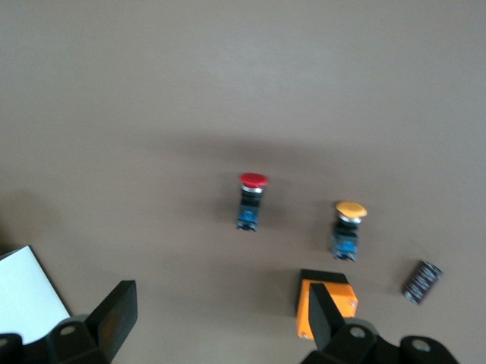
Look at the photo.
What translation, in cm, carries the fingertip point onto the small dark cylinder? Express it along the camera axes: x right, y down, z forward. Answer: (27.4, 8.9, 27.6)
